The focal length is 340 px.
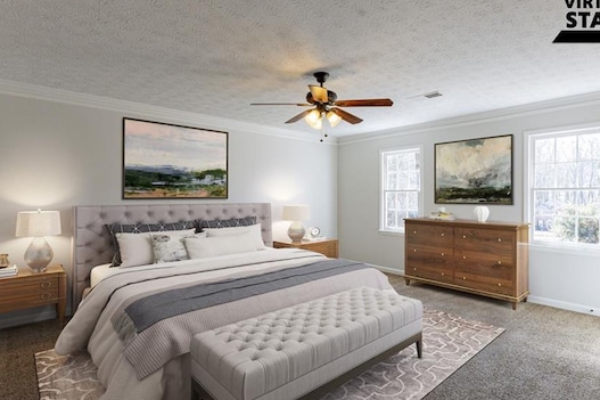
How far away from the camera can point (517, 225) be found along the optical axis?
406cm

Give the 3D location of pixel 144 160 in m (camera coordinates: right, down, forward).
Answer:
(-2.05, -0.53, 4.51)

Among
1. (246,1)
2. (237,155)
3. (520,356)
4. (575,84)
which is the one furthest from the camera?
(237,155)

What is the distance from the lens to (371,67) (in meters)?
3.15

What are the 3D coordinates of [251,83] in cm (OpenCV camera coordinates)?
(-52, -124, 361)

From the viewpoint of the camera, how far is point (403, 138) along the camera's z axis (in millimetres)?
5797

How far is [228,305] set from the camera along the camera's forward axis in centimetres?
252

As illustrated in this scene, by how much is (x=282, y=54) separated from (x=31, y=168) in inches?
122

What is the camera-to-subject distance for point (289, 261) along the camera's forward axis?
3.82m

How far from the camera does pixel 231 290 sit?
2768 mm

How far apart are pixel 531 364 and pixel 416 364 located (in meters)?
0.98

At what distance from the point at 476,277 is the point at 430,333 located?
142 cm

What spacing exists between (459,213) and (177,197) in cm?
421

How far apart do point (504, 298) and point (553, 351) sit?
1.15 m

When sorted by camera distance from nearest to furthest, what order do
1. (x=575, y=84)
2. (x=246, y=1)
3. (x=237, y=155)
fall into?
(x=246, y=1) < (x=575, y=84) < (x=237, y=155)

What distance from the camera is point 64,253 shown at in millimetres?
3995

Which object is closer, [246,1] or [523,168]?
[246,1]

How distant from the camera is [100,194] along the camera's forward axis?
13.9ft

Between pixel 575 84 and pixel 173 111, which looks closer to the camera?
pixel 575 84

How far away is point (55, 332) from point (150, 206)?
1650mm

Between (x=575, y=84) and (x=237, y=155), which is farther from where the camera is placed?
(x=237, y=155)

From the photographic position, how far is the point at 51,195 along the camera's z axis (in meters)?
3.92

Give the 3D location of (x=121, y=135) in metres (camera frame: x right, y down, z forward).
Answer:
(-2.26, -0.82, 4.35)
